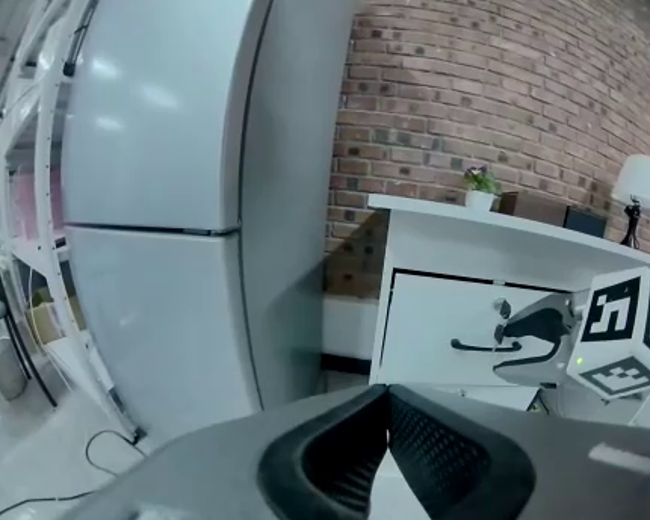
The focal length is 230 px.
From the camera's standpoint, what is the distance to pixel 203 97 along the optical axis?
0.802ft

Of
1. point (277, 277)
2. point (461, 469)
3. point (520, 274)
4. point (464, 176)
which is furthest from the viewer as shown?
point (464, 176)

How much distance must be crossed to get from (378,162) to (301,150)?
1.227 feet

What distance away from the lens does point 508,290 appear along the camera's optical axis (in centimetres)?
24.8

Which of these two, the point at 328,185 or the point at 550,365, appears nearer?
the point at 550,365

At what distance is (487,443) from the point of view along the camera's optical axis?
43 mm

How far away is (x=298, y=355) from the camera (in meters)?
0.651

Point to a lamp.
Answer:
(637, 177)

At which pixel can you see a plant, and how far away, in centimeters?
[479, 183], 55.4 centimeters

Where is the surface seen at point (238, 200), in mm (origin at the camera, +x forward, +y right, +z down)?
(309, -118, -79)

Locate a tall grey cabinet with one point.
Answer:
(188,120)

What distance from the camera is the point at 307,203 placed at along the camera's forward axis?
59.8 centimetres

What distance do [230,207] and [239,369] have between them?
239 mm

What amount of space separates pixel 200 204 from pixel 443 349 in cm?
38.2

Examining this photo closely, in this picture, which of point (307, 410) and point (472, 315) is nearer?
point (307, 410)

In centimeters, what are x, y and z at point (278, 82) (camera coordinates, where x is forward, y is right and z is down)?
(33.8, -8.9, -29.0)

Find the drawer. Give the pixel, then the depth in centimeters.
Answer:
[431,322], 28.6 centimeters

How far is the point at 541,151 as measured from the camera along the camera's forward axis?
0.572m

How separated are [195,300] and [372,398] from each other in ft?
1.012

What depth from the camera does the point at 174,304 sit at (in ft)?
1.102

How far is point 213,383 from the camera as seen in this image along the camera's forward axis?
0.372 meters
